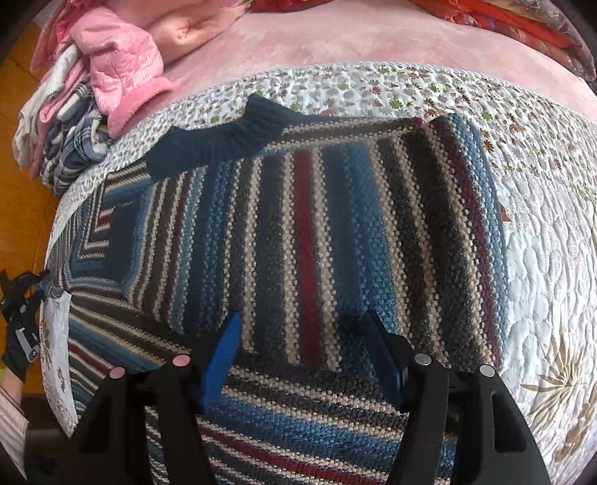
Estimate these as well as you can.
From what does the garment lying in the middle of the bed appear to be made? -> Knitted yarn
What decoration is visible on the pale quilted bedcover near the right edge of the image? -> The bedcover bears a gold or tan floral motif.
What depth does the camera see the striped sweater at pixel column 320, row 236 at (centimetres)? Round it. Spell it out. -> fifteen centimetres
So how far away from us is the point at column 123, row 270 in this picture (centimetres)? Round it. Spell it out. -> twenty centimetres
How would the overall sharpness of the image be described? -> Somewhat soft
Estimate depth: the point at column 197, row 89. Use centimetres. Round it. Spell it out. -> twenty-nine centimetres
